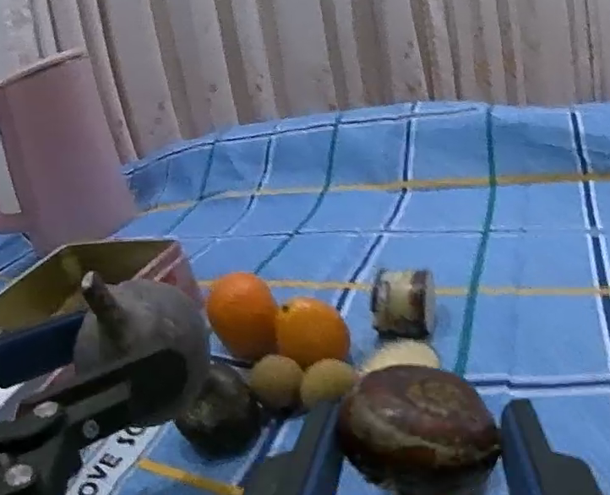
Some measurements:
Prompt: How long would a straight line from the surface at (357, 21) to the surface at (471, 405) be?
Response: approximately 150.1 centimetres

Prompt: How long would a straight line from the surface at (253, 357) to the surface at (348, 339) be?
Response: approximately 5.6 centimetres

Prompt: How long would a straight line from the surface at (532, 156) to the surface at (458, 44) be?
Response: approximately 139.6 centimetres

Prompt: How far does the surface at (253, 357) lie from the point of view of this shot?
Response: approximately 27.3 centimetres

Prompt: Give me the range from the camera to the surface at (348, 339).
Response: approximately 25.2 centimetres

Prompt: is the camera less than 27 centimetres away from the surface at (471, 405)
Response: yes

